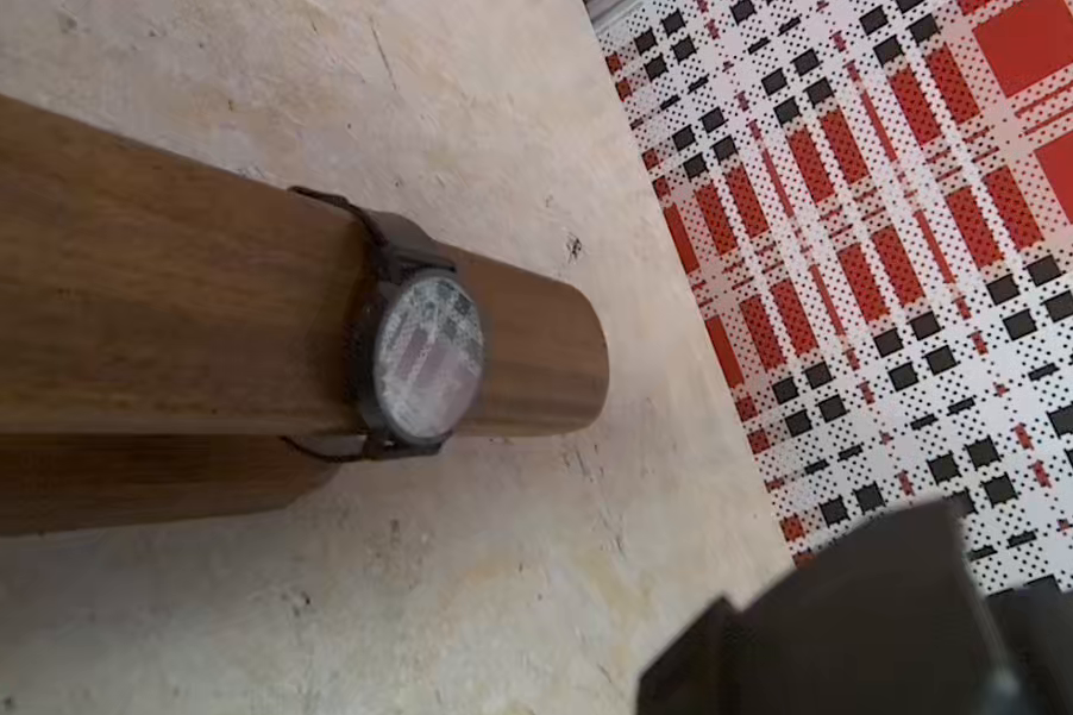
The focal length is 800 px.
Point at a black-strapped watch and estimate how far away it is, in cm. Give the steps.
Position in the image: (418, 327)
Endpoints: (387, 213), (392, 456)
Span in the image = sqrt((392 - 387)**2 + (456 - 213)**2) = 243 px
Real span ~ 5.6 cm
Depth = focal length * real span / span in the image = 800 * 5.6 / 243 = 18.4 cm
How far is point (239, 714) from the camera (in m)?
0.211
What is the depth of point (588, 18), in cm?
75.4
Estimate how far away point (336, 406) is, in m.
0.175
